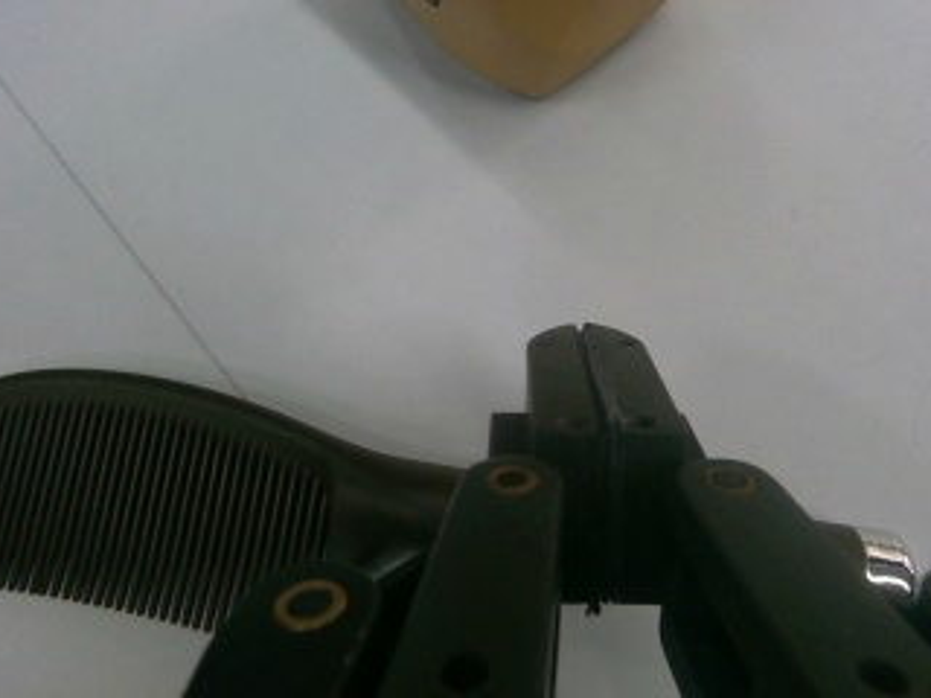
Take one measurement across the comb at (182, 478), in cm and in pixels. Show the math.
Physical size ≈ 5.1 cm
Opposite edges: (157, 618), (199, 389)
Size in pixels = √((199 - 157)² + (618 - 389)²) = 233 px
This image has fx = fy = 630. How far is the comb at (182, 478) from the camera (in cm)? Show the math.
Distance from the camera = focal length × physical size / size in pixels = 630 × 5.1 / 233 = 13.8 cm
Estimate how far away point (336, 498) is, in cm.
13.3
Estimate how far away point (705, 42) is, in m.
0.165
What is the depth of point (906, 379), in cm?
14.5
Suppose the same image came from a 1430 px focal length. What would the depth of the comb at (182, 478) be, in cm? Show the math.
Distance from the camera = focal length × physical size / size in pixels = 1430 × 5.1 / 233 = 31.3 cm
